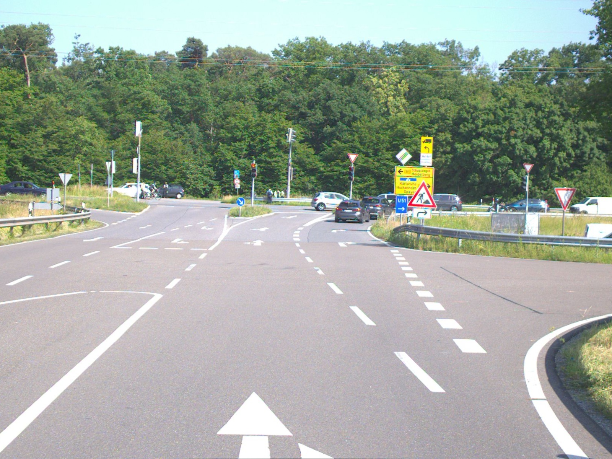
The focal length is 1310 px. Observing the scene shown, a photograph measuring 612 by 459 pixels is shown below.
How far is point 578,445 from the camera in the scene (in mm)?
8662

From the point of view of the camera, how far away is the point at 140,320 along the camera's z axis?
16.7 m

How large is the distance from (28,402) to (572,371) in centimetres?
557

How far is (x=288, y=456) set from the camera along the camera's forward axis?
7990 mm

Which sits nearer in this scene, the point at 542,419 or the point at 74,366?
the point at 542,419

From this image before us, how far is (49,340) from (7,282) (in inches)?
387

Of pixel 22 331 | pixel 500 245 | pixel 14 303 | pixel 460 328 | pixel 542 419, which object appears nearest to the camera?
pixel 542 419

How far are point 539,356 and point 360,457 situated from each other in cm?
621

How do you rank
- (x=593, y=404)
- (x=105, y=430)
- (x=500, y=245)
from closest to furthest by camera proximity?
(x=105, y=430) < (x=593, y=404) < (x=500, y=245)

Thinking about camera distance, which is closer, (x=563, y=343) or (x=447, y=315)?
(x=563, y=343)

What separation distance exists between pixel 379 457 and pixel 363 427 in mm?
1183

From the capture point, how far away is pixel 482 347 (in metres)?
14.7

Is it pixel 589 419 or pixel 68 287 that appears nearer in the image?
pixel 589 419

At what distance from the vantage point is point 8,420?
9.07m

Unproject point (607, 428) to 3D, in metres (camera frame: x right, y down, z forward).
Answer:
(2.19, 1.43, 9.56)

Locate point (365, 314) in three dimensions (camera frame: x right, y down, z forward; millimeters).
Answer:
(855, 1214, 18855)

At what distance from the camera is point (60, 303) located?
19320 millimetres

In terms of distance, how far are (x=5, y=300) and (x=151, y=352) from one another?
6.85 metres

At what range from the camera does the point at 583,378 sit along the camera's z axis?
11.9 metres

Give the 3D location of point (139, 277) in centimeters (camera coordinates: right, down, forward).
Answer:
(-332, 96, 2602)

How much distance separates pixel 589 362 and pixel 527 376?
1.32 meters

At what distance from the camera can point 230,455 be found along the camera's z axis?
317 inches

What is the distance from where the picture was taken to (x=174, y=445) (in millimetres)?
8291
